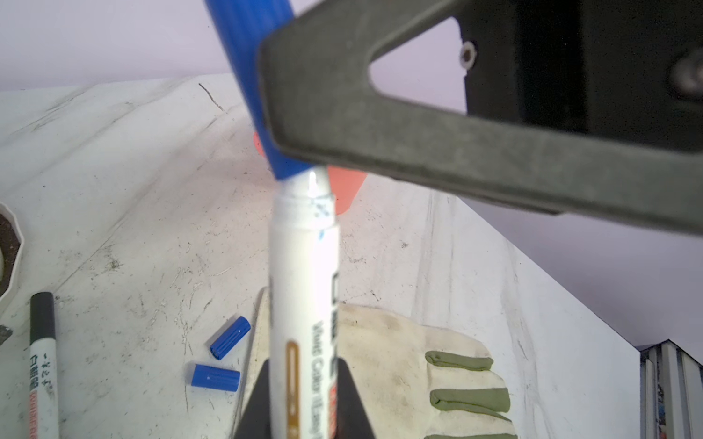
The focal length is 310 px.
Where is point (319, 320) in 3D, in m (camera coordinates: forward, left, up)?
(0.057, 0.006, -0.017)

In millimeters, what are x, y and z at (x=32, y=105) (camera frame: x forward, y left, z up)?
(304, 364, 121)

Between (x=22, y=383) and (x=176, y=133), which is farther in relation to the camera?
(x=176, y=133)

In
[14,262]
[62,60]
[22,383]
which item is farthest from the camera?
[62,60]

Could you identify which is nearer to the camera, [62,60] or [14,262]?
[14,262]

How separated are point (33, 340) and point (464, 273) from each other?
0.446 metres

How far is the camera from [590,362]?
446 millimetres

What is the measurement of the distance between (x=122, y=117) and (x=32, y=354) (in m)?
0.275

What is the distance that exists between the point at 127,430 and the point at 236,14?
10.15 inches

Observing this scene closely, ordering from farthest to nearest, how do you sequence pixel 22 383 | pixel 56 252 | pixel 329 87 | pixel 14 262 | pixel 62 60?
pixel 62 60
pixel 56 252
pixel 14 262
pixel 22 383
pixel 329 87

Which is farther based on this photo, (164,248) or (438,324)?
(438,324)

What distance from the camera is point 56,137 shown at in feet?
0.963

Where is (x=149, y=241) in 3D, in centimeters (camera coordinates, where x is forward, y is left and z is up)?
(27.7, 19.3, -2.0)

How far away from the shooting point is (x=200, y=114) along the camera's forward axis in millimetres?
417

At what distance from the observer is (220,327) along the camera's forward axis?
0.263 meters

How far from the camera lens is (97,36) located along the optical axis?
337 mm

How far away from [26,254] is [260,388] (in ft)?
0.956

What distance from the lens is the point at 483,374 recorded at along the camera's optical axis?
13.72 inches

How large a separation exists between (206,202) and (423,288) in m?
0.272

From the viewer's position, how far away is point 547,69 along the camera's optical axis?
8.2 cm

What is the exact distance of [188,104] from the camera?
419 mm

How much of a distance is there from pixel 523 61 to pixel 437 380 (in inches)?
11.77

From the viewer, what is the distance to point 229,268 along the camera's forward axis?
0.300 metres
